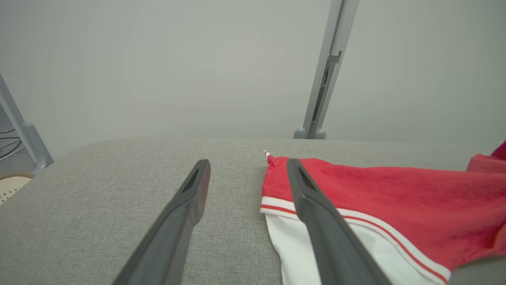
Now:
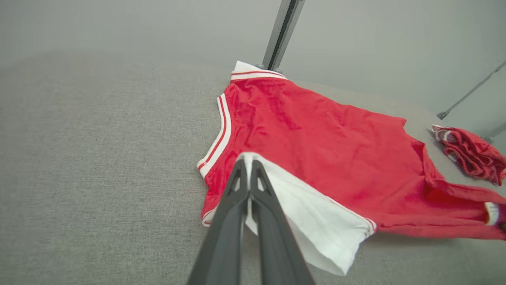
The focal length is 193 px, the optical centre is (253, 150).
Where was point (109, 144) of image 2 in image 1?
hidden
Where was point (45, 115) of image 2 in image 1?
[72, 225]
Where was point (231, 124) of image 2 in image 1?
hidden
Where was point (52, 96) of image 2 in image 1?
[87, 197]
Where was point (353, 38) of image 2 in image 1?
[399, 88]
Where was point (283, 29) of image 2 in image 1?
[322, 92]
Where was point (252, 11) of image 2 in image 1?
[289, 81]
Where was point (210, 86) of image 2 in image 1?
[264, 164]
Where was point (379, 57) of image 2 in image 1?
[433, 102]
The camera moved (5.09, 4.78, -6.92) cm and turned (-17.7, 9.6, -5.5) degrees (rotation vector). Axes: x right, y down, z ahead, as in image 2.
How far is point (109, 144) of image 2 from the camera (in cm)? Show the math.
Match in image 1: hidden, so can't triangulate
Depth by eye ≈ 23.0 cm
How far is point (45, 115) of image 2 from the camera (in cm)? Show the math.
Match in image 1: (72, 225)
Lens distortion: too large to triangulate
Depth by eye ≈ 23.8 cm
